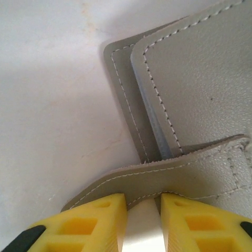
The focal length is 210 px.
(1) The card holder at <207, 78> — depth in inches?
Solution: 2.9 inches
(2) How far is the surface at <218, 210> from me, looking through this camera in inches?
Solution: 2.7 inches
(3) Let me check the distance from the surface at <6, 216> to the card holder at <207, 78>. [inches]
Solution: 3.9 inches
